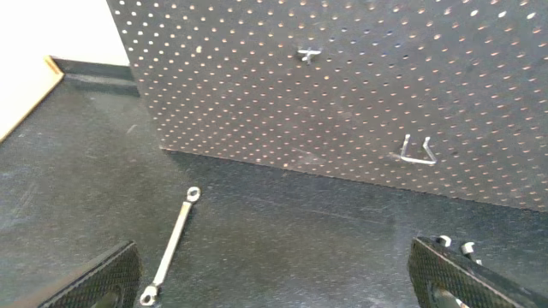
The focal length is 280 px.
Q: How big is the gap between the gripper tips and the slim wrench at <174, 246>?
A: 39.3 centimeters
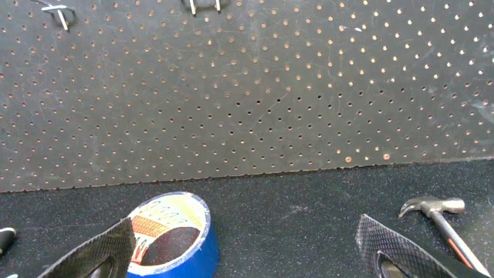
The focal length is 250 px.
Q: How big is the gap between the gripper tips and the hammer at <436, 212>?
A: 25.2 centimeters
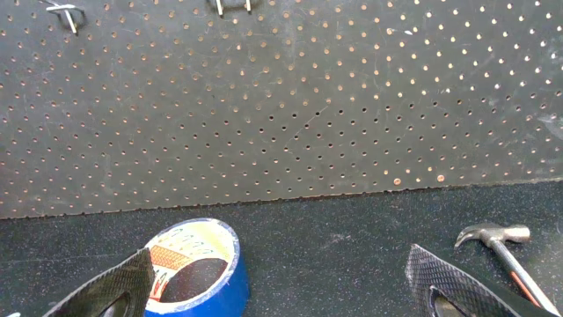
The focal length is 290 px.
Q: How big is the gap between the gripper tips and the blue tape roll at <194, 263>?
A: 21.6 centimeters
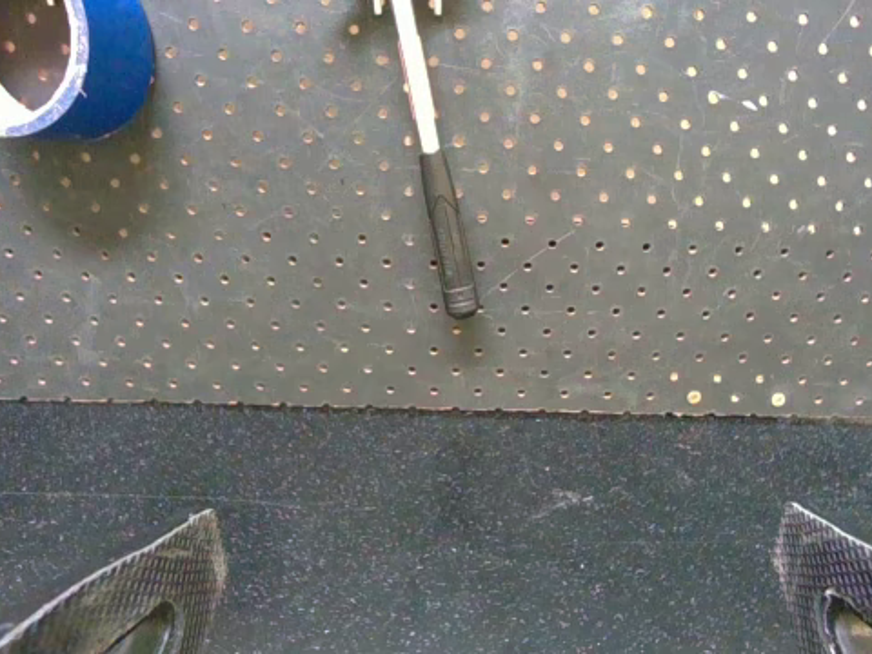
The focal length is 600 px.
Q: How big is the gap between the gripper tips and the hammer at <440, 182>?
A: 23.7 centimeters
